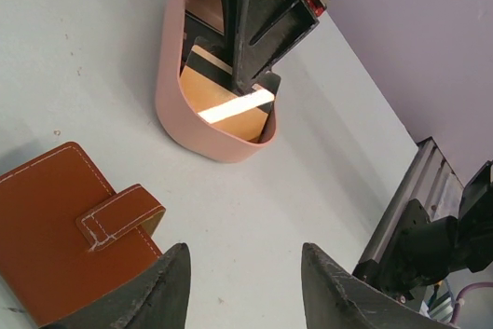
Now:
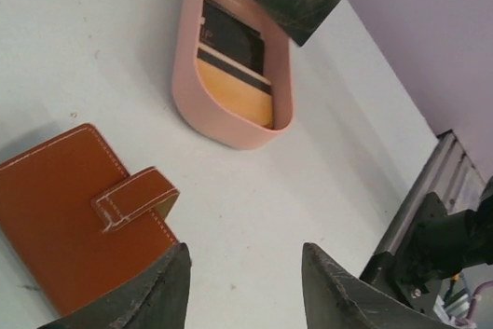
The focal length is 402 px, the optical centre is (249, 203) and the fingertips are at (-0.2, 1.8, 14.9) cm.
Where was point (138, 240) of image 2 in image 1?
[125, 258]
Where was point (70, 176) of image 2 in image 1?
[54, 196]
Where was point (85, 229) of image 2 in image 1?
[70, 249]
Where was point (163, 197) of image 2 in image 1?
[149, 214]
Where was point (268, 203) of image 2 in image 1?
[254, 216]
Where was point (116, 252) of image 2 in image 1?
[103, 271]
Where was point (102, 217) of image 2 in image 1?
[88, 236]
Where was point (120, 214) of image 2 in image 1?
[106, 233]
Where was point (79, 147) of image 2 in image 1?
[63, 166]
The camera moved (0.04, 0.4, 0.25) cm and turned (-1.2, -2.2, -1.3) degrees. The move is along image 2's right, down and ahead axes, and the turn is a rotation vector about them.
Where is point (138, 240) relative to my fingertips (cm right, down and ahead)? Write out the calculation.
Same point in image 1: (125, 258)
Lens distortion: small
With the camera's turn undone = (125, 258) rotated by (1.2, 2.2, 1.3) degrees = (141, 246)
Disparity in y = 246 − 240 = 6 px, too small to triangulate
Depth ≈ 22.1 cm
Right of the camera = (x − centre x) × depth ÷ focal length = (138 − 249) × 22.1 ÷ 402 = -6.1 cm
Down from the camera = (y − centre y) × depth ÷ focal length = (240 − 203) × 22.1 ÷ 402 = 2.0 cm
From the fingertips = (right, down, depth) − fingertips = (-6.1, 2.0, 22.1) − (-0.2, 1.8, 14.9) = (-5.9, 0.2, 7.2) cm
Is that point where the fingertips would close? no
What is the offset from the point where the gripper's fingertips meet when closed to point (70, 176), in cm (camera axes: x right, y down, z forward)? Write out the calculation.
Same point in image 1: (54, 196)
Lens distortion: small
With the camera's turn undone = (54, 196) rotated by (1.2, 2.2, 1.3) degrees = (73, 184)
Disparity in y = 184 − 176 = 8 px, too small to triangulate
Depth ≈ 21.8 cm
Right of the camera = (x − centre x) × depth ÷ focal length = (70 − 249) × 21.8 ÷ 402 = -9.7 cm
Down from the camera = (y − centre y) × depth ÷ focal length = (176 − 203) × 21.8 ÷ 402 = -1.5 cm
From the fingertips = (right, down, depth) − fingertips = (-9.7, -1.5, 21.8) − (-0.2, 1.8, 14.9) = (-9.5, -3.3, 6.9) cm
Is that point where the fingertips would close? no
